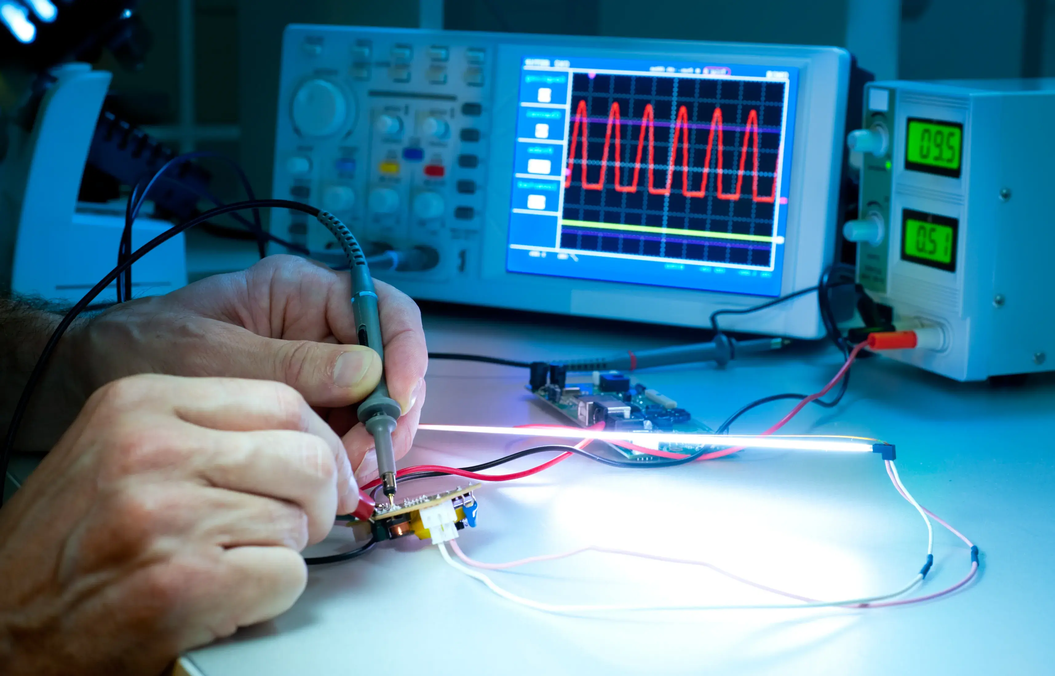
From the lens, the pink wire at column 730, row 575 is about 23.0 in away.
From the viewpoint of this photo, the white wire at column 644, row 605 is 21.9 in away.
